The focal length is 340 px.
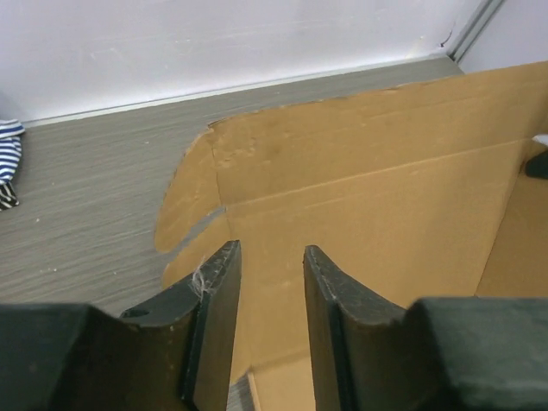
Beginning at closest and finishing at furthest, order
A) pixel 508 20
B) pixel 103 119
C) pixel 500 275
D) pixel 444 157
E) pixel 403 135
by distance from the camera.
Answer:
pixel 403 135 → pixel 444 157 → pixel 500 275 → pixel 103 119 → pixel 508 20

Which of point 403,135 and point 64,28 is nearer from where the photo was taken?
point 403,135

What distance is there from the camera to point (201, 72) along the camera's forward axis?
55.5cm

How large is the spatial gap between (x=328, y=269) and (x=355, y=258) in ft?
0.670

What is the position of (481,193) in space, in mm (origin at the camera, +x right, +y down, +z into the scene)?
(180, -10, 292)

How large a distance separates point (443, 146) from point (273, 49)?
1.359 feet

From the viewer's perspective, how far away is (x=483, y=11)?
70.4 cm

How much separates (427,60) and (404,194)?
1.985ft

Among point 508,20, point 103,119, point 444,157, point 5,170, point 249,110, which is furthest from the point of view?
point 508,20

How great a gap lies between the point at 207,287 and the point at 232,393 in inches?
12.24

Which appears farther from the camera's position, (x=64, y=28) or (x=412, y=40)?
(x=412, y=40)

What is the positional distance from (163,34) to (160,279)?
34.0cm

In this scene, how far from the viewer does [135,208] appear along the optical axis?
1.441 ft

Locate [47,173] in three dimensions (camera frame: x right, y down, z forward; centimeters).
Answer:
(-30.0, -4.2, 44.3)

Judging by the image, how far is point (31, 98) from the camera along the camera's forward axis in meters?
0.472

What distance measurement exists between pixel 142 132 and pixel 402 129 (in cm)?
39.7

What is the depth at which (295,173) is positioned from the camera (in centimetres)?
23.6

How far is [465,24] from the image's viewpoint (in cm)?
73.4

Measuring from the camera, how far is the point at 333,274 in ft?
0.351

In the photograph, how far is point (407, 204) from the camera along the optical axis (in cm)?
27.9

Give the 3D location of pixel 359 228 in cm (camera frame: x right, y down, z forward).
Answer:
(7.2, 1.9, 28.6)

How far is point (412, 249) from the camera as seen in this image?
1.037 ft
